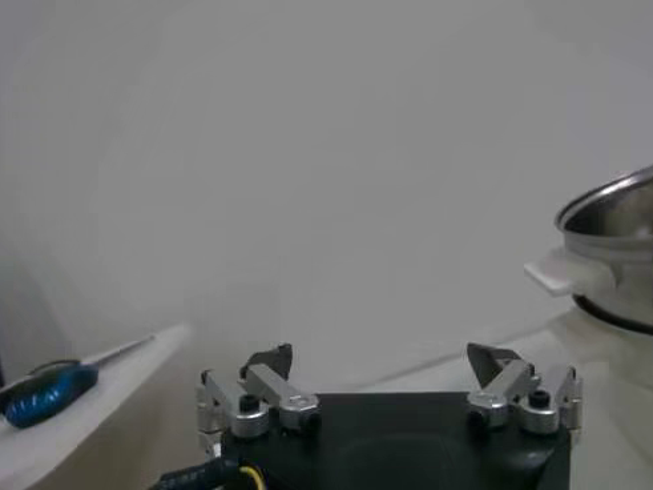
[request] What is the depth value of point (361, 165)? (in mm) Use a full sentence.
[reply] Point (361, 165) sits 641 millimeters from the camera.
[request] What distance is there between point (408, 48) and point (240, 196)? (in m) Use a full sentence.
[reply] Measured point to point, point (408, 48) and point (240, 196) are 0.323 meters apart.
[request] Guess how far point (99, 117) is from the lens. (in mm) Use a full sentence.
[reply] The camera sees point (99, 117) at a depth of 669 millimeters.
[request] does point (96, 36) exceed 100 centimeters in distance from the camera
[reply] no
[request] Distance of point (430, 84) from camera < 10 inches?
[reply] no
